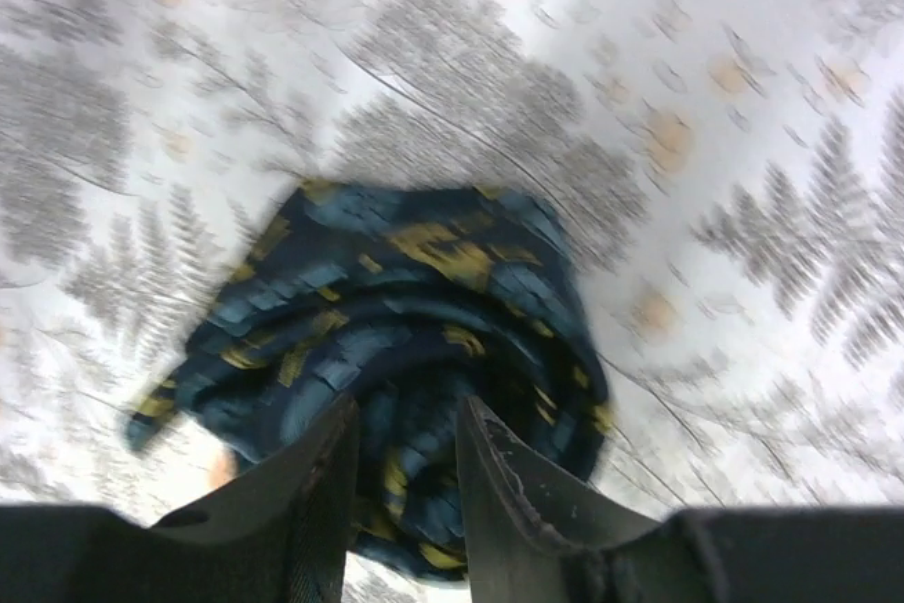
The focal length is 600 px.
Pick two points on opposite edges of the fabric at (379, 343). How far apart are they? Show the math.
Actual span ≈ 14.0 cm
Edges: (233, 274), (600, 448)
Span in pixels = sqrt((600 - 233)^2 + (448 - 274)^2) = 406 px
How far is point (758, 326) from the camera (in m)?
0.199
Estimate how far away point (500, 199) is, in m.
0.208
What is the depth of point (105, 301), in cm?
28.9
